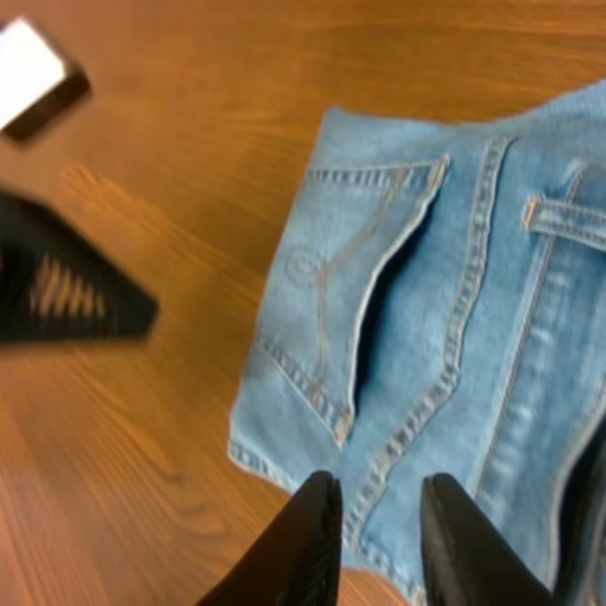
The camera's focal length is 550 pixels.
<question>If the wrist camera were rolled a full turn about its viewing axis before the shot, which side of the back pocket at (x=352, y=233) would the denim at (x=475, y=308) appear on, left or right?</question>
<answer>right</answer>
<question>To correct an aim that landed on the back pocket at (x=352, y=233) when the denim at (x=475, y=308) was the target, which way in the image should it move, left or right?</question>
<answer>right</answer>
